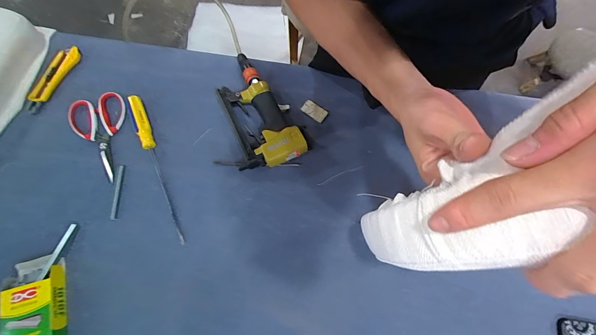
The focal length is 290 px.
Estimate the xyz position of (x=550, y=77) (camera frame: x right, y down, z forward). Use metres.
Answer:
(1.234, -0.439, 1.414)

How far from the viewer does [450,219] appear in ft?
0.570

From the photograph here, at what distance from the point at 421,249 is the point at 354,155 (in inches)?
14.00

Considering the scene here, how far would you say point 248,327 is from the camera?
0.462 meters

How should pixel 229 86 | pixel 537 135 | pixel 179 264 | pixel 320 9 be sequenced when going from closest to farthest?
1. pixel 537 135
2. pixel 320 9
3. pixel 179 264
4. pixel 229 86

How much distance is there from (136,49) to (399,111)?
0.592 metres

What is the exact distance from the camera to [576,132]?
12.9cm

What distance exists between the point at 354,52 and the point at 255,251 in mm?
356

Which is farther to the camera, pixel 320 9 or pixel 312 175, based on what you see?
pixel 312 175

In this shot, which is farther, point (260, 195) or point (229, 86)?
point (229, 86)

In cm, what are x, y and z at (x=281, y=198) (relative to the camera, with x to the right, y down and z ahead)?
(-2.9, 5.6, 52.5)

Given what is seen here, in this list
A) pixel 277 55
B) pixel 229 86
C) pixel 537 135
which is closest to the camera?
pixel 537 135

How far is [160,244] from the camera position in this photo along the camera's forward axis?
49.5 cm

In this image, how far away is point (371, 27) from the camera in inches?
13.28

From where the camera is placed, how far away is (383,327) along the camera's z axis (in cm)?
47.2

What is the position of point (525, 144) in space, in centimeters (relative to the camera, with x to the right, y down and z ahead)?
(11.6, -1.2, 14.8)

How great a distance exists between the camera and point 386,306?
0.480 m

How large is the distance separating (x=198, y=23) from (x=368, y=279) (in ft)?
5.195

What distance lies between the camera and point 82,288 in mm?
482

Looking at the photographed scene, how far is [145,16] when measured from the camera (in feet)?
5.681

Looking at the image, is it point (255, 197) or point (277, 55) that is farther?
point (277, 55)

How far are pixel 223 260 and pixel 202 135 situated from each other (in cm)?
24.4

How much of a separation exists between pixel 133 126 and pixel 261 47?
1205 mm
